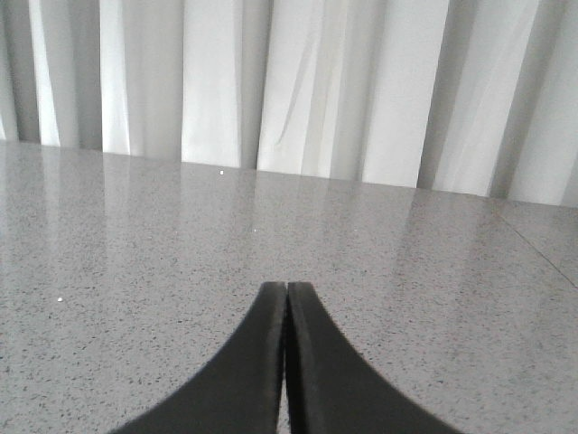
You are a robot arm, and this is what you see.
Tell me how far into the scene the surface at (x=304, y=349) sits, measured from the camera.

From the viewpoint of this photo, the surface at (x=304, y=349) is 81 mm away.

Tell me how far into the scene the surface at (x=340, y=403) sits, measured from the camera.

From the viewpoint of this photo, the surface at (x=340, y=403) is 64 mm away.

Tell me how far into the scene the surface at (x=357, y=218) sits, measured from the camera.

From the viewpoint of this photo, the surface at (x=357, y=218) is 603 mm away.

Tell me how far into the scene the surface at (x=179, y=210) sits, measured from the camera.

From the viewpoint of this photo, the surface at (x=179, y=210) is 562 mm away.

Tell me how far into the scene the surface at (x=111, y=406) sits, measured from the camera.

From the viewpoint of this photo, the surface at (x=111, y=406) is 273 mm away.

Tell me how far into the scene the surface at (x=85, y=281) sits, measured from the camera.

From the viewpoint of this photo, the surface at (x=85, y=281) is 394 mm away.

